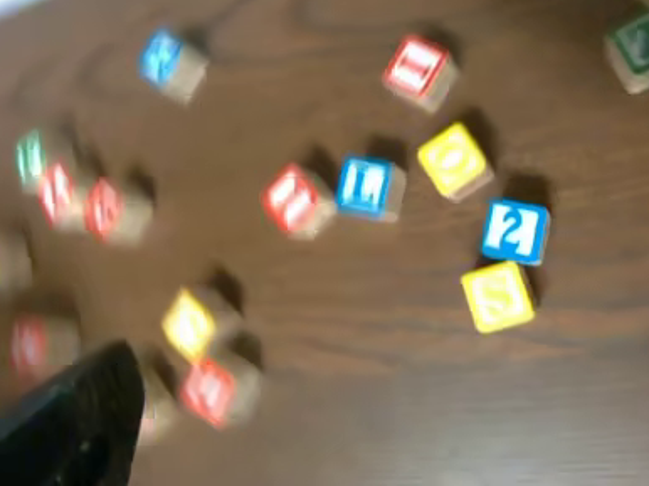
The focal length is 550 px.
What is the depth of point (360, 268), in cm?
34.0
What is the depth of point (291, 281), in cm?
35.5
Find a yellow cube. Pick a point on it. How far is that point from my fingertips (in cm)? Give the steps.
Where the fingertips would meet: at (388, 381), depth: about 9.5 cm
Yellow cube: at (449, 160), depth: about 30.1 cm
Ahead = object depth - fingertip depth = 30.1 - 9.5 = 20.6 cm
Right of the fingertips: about 3.3 cm
Down from the fingertips: about -4.6 cm
Total distance = sqrt(ahead^2 + right^2 + down^2) = sqrt(20.6^2 + 3.3^2 + (-4.6)^2) = 21.4 cm
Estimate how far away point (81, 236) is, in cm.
42.5
